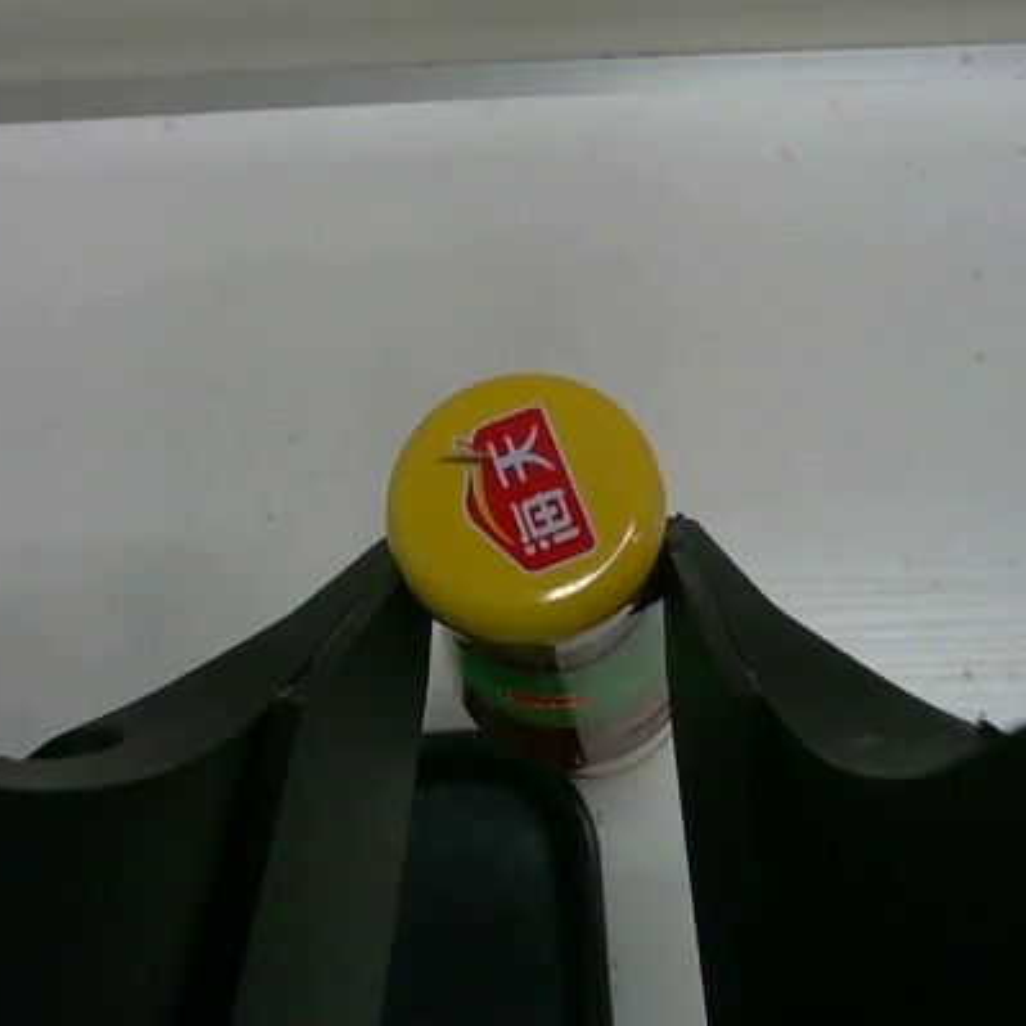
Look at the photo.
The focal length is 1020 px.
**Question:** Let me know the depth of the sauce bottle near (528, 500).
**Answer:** 0.118 m

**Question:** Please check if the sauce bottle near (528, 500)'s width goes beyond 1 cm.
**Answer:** yep

